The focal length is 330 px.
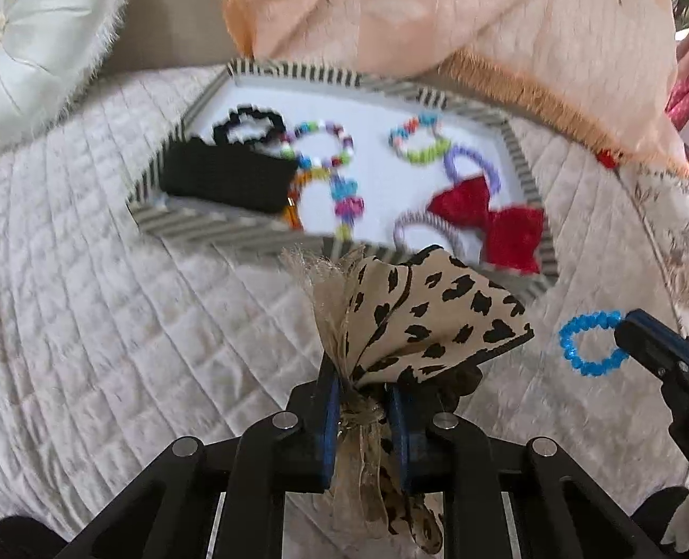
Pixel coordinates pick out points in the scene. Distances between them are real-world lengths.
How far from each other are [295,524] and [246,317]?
13.1 centimetres

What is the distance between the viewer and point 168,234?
0.715ft

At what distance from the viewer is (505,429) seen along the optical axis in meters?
0.185

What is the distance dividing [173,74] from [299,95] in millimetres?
216

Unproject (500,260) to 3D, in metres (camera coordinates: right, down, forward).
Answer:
(0.120, -0.015, 0.233)

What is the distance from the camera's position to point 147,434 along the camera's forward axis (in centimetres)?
15.3

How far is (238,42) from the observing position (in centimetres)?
33.6

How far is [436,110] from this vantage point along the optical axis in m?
0.330

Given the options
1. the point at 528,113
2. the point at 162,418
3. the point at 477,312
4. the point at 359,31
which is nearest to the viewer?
the point at 477,312

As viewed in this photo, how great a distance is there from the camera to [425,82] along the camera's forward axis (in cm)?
39.0

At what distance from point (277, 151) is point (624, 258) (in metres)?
0.422

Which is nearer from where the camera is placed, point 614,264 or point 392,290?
point 392,290

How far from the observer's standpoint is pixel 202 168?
22.0 cm

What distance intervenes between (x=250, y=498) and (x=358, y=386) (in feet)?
0.187

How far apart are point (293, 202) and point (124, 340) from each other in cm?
16.0

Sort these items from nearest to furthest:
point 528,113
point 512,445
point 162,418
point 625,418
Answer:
point 512,445, point 162,418, point 625,418, point 528,113

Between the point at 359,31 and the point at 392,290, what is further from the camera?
the point at 359,31

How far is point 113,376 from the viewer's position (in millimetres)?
165

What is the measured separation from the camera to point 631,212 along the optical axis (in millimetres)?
383

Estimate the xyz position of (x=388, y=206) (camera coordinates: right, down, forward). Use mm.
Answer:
(36, -60, 263)

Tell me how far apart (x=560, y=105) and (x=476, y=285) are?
0.493 m

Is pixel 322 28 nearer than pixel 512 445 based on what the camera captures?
No

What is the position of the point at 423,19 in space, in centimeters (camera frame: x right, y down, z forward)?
(9.1, -32.0, 29.9)
